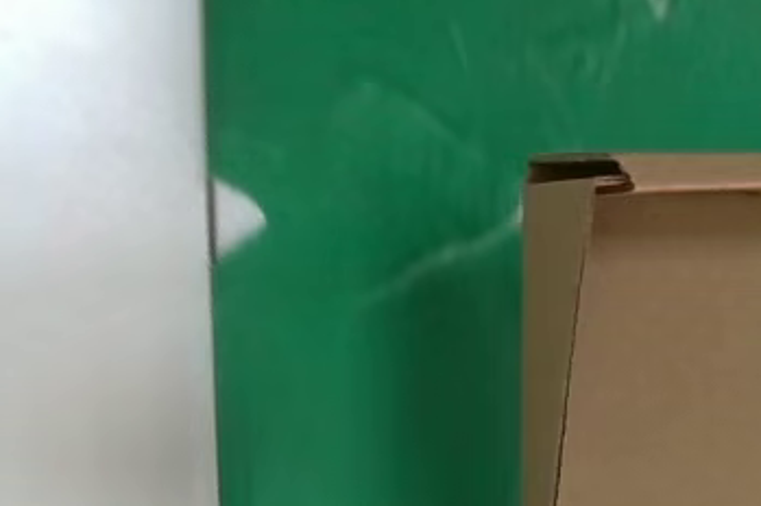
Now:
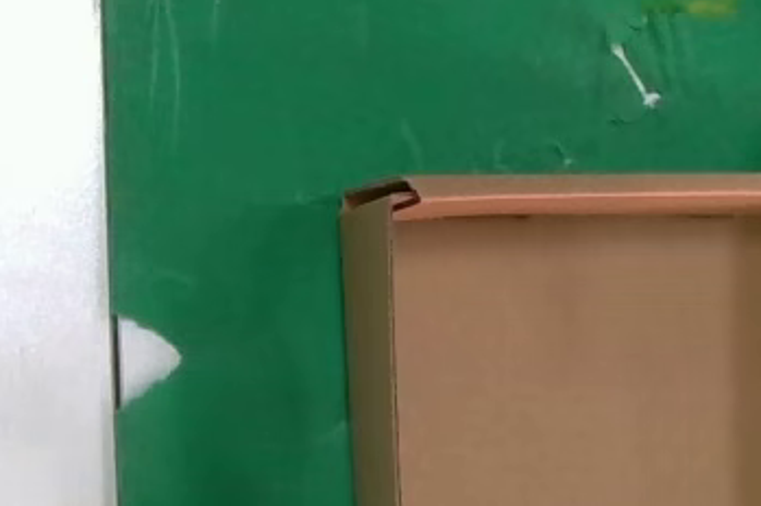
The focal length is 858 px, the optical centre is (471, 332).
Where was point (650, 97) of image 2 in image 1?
[661, 11]
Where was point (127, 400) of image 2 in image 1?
[222, 254]
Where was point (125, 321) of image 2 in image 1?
[220, 186]
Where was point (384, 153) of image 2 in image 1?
[438, 50]
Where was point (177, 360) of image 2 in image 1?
[266, 224]
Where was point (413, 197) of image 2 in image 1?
moved
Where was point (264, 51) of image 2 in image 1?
out of view
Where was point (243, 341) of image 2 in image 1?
[317, 208]
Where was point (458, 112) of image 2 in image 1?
[500, 14]
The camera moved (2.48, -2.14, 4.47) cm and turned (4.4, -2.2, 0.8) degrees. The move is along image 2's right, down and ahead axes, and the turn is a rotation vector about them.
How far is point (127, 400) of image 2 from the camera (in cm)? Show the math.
Same point in image 1: (222, 254)
Lens distortion: small
Corrected for the turn = (222, 254) rotated by (-4.4, 2.2, -0.8) degrees = (258, 324)
Shift in x = 258 − 127 = 131 px
Pixels from centre = 258 − 471 = -213 px
Depth = (focal length × move right − pixels from centre × move ahead) ÷ shift = (858 × 2.48 − (-213) × 4.47) ÷ 131 = (2127.84 − (-952.11)) ÷ 131 = 3079.95 ÷ 131 = 23.5 cm
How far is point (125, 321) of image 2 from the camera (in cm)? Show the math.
Same point in image 1: (220, 186)
Lens distortion: small
Corrected for the turn = (220, 186) rotated by (-4.4, 2.2, -0.8) degrees = (256, 257)
Shift in x = 256 − 125 = 131 px
Pixels from centre = 256 − 471 = -215 px
Depth = (focal length × move right − pixels from centre × move ahead) ÷ shift = (858 × 2.48 − (-215) × 4.47) ÷ 131 = (2127.84 − (-961.05)) ÷ 131 = 3088.89 ÷ 131 = 23.6 cm
